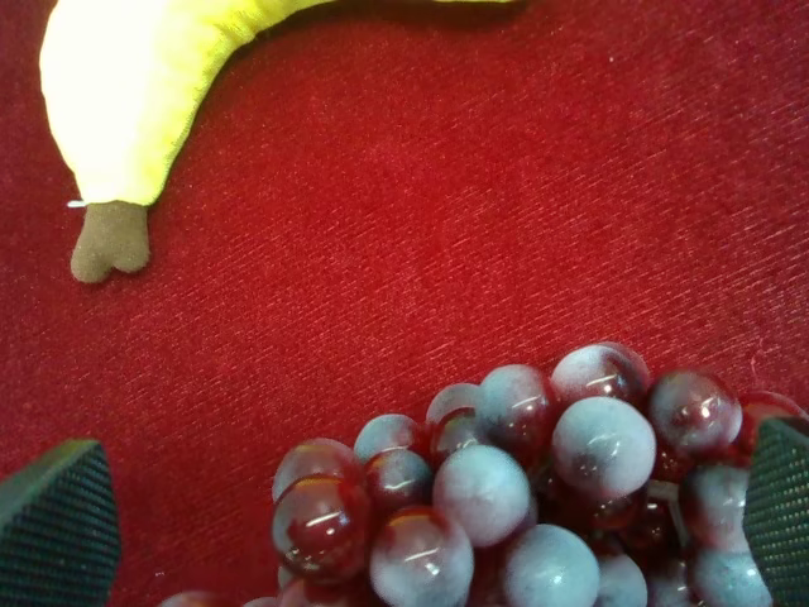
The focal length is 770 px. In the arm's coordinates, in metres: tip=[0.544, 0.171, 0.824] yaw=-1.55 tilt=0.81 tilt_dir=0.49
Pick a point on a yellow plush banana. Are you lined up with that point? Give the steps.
Yellow plush banana: at (140, 101)
Spot straight below the gripper: (465, 488)
Error right in the picture ≈ -0.108 m
Error up in the picture ≈ 0.120 m
Picture right, in the arm's axes = (cos(yaw), sin(yaw)) = (cos(-1.55), sin(-1.55)) = (0.021, -1.000)
Picture up, in the arm's axes = (-sin(yaw), cos(yaw)) = (1.000, 0.021)
Move = error right × picture right + error up × picture up = -0.108 × (0.021, -1.000) + 0.120 × (1.000, 0.021) = (0.118, 0.111) m
New position = tip + move = (0.544, 0.171) + (0.118, 0.111) = (0.662, 0.282) m
Distance to move = √(0.118² + 0.111²) = 0.162 m
Lined up (within 0.02 m)? 0.162 ≥ 0.02, so no
